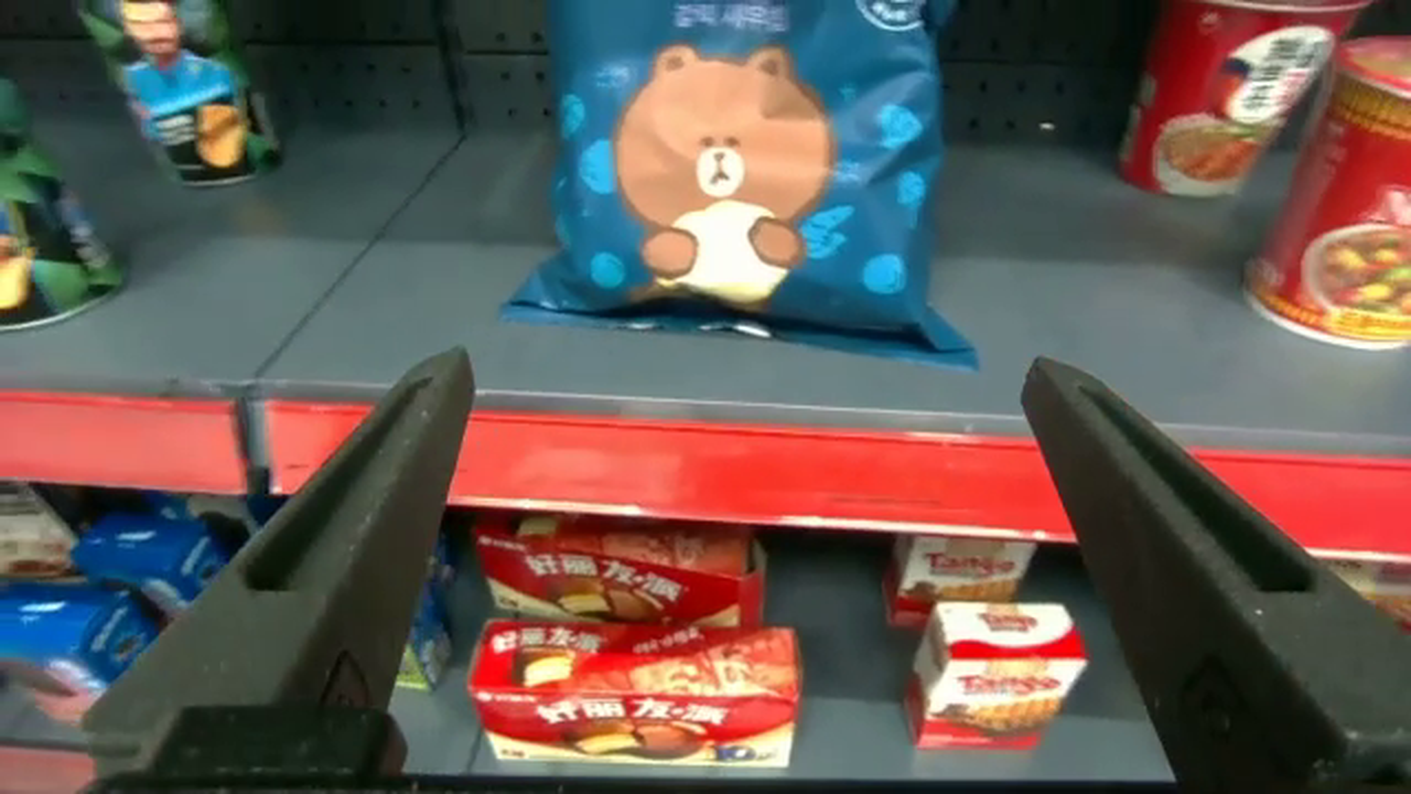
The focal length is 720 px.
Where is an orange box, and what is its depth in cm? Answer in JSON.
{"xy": [1002, 660], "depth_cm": 51.7}
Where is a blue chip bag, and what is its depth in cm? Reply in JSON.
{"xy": [752, 106], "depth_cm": 28.1}
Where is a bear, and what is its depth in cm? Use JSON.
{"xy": [722, 140], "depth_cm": 28.4}
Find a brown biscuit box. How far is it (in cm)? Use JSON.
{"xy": [576, 565], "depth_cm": 62.5}
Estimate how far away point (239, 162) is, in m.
0.452
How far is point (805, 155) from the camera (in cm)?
28.1
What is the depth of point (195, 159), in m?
0.438
